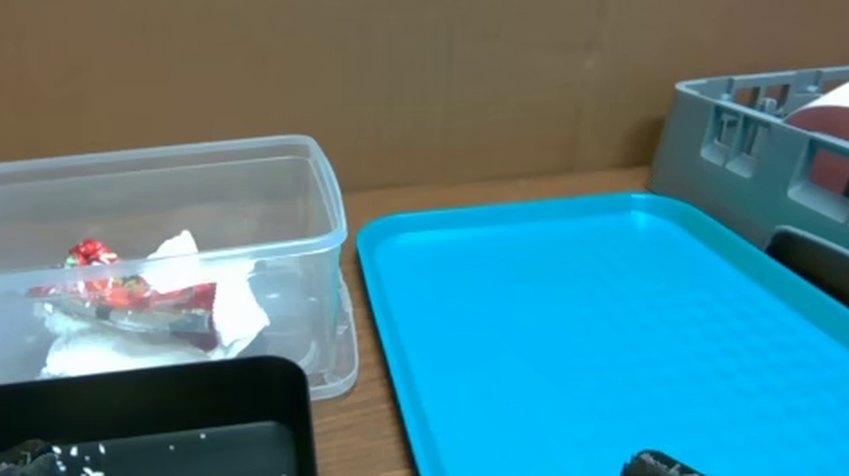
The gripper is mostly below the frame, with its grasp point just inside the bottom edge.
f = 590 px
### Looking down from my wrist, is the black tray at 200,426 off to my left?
yes

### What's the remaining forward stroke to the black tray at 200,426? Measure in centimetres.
18.7

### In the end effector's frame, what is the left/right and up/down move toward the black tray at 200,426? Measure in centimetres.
8.1 left, 15.5 down

